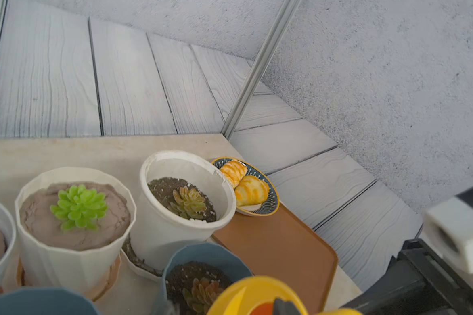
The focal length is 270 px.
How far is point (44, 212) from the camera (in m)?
0.327
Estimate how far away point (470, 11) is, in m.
0.529
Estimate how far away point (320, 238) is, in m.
0.734
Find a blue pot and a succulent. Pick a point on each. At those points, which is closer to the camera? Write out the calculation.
Blue pot: at (29, 307), depth ≈ 25.9 cm
Succulent: at (80, 206), depth ≈ 34.0 cm
Compare the depths: 25.9 < 34.0
Answer: blue pot
